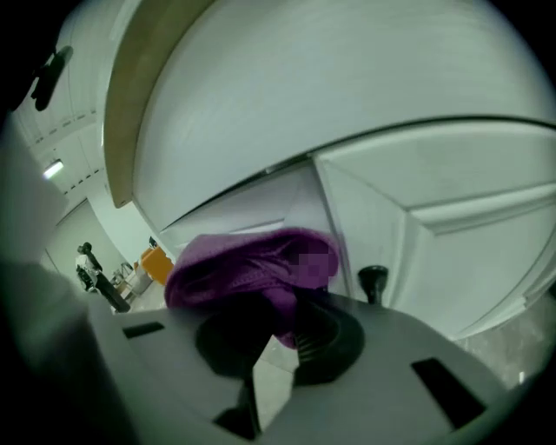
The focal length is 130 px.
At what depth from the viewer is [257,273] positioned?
0.095m

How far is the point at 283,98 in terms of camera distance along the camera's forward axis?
0.035 m

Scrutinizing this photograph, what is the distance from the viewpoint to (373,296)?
80 mm

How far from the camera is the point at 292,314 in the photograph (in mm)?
91

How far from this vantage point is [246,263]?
0.096m

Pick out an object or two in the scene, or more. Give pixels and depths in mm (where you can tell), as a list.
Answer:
- cloth (252,265): 96 mm
- black door handle (373,280)

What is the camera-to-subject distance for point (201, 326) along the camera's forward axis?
0.146 feet
